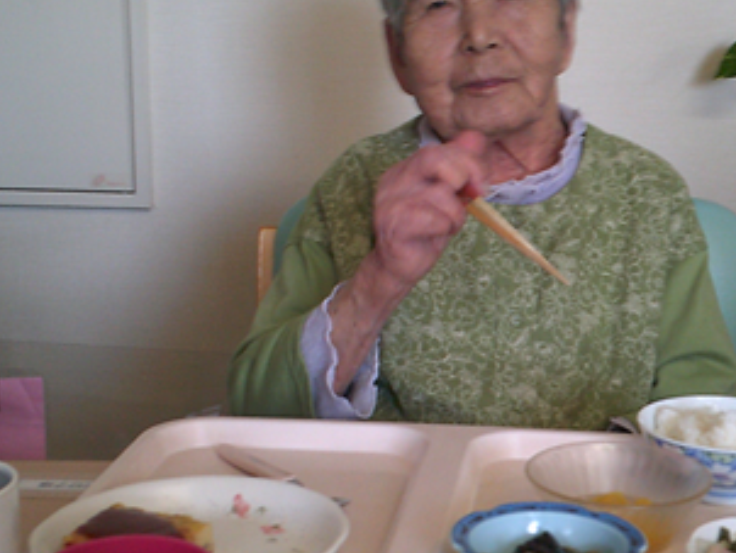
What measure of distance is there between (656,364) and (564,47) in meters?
0.43

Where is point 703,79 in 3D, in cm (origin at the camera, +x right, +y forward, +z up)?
(66, 211, 39)

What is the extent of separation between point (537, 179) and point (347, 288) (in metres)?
0.36

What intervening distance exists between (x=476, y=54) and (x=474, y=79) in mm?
30

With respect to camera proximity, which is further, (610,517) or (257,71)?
(257,71)

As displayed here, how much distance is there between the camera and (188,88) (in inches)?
87.5

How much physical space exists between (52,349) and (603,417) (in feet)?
4.69

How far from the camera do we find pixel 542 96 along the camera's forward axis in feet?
4.57

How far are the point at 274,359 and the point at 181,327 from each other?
1129mm

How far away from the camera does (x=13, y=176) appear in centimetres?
228

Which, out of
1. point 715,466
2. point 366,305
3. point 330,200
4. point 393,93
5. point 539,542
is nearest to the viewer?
point 539,542

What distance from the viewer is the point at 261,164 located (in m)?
2.24

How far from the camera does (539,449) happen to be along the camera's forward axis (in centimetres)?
108

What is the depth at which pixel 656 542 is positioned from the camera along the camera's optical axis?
33.2 inches

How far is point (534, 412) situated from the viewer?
4.40 feet

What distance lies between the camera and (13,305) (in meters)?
2.35

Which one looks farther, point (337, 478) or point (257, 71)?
point (257, 71)

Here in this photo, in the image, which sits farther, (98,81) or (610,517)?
(98,81)

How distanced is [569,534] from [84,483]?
492 mm

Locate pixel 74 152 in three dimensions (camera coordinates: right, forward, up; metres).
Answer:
(-0.59, 2.25, 0.25)

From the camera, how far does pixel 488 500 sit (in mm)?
973

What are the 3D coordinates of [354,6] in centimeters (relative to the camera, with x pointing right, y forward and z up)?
(-2, 217, 53)

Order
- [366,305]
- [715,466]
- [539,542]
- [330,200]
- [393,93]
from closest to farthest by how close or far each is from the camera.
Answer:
[539,542] → [715,466] → [366,305] → [330,200] → [393,93]
